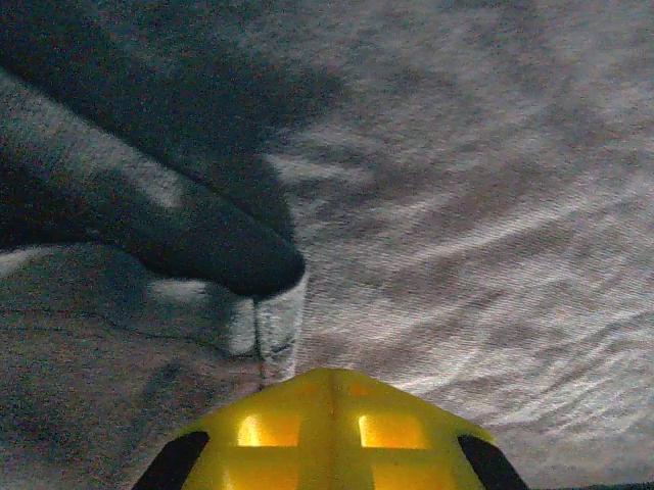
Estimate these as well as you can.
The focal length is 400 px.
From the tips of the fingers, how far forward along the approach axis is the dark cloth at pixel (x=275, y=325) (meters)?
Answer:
0.011 meters
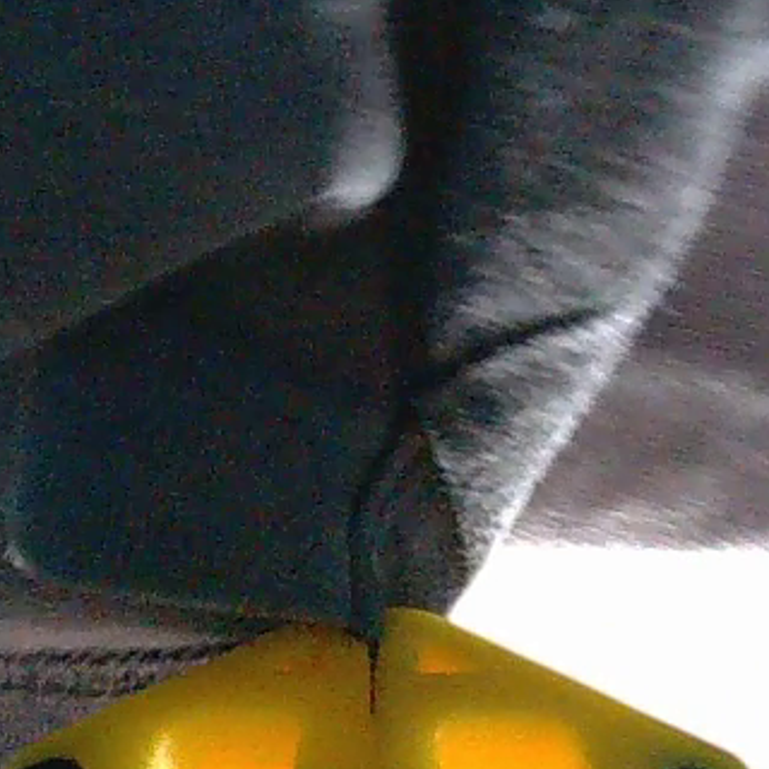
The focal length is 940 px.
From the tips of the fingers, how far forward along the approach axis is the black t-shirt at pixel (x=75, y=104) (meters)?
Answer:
0.010 meters
